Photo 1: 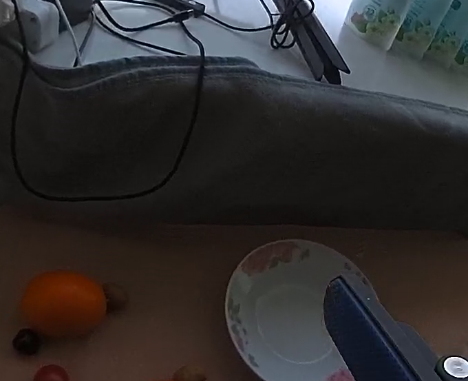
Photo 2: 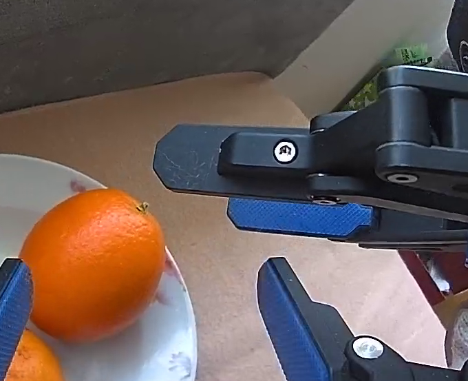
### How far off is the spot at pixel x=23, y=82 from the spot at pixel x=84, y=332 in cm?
13.8 centimetres

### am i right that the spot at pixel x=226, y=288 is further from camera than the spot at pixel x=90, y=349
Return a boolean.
true

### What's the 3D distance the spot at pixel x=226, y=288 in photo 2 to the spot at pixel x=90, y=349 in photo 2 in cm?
9.7 centimetres

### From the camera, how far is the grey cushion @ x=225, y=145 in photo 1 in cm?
33.4 centimetres

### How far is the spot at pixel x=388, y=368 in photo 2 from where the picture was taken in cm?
7.6 centimetres

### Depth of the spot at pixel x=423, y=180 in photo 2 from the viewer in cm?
7.7 centimetres

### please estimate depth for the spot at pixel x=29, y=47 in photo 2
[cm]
18.2 centimetres

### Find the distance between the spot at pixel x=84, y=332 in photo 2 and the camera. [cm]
16.3 centimetres

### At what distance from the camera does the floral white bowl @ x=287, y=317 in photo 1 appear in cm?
37.9 centimetres

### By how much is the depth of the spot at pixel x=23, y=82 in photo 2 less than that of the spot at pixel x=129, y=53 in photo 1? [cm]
8.4 centimetres

